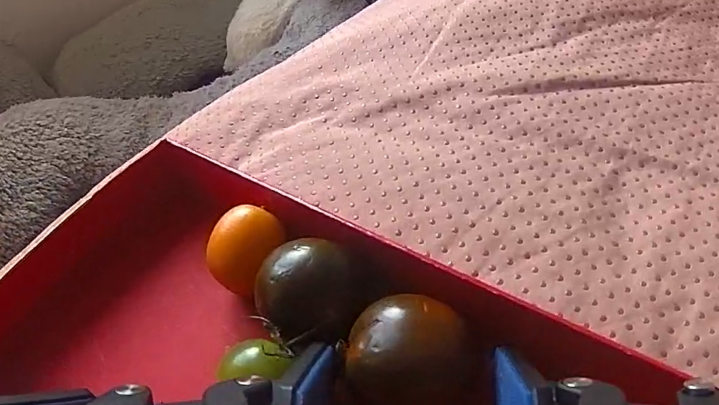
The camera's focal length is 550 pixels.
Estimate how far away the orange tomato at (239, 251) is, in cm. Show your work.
Physical span ≈ 3.1 cm
Opposite edges: (221, 285), (263, 208)
Apparent span = √((263 - 221)² + (285 - 208)²) = 88 px
Distance = focal length × physical span / apparent span = 550 × 3.1 / 88 = 19.4 cm
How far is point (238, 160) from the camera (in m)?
0.267
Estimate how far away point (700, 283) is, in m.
0.185
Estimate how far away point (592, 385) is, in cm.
9.7
